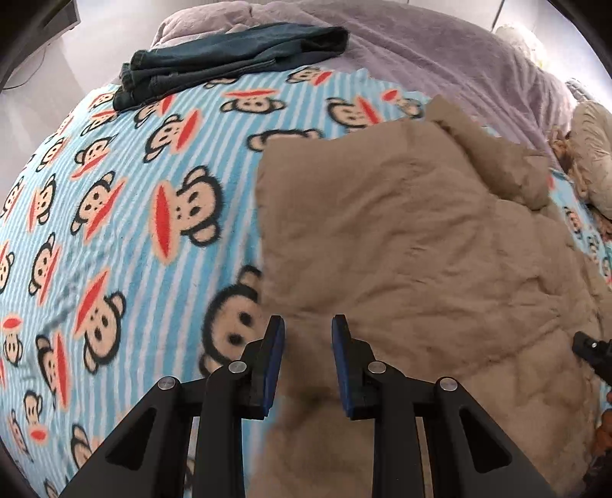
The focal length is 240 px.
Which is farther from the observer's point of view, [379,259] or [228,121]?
[228,121]

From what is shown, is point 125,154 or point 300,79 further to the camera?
point 300,79

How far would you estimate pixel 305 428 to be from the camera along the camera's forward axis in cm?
11.0

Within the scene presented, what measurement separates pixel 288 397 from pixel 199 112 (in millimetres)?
301

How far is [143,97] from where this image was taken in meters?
0.229

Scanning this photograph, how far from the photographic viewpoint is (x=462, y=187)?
0.155 metres

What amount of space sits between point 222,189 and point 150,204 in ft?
0.225

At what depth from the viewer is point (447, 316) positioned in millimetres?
126

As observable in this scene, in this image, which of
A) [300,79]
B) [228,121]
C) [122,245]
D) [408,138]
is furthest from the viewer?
[300,79]

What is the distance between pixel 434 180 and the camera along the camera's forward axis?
0.147 m

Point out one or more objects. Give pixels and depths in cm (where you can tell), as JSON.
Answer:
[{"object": "lilac blanket", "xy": [440, 58]}, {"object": "blue striped monkey-print blanket", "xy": [126, 215], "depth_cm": 16.5}, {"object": "large tan quilted jacket", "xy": [421, 245], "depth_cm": 13.4}]

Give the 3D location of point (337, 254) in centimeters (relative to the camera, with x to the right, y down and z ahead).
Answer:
(1.7, -0.4, 13.6)

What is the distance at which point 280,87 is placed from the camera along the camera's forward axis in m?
0.257

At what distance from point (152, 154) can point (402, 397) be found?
0.282 metres

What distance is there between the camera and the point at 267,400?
0.217 ft

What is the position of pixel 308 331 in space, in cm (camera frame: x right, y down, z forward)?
(0.0, 3.8, 12.4)

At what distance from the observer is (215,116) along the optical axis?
21.7 centimetres

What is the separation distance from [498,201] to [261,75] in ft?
1.181
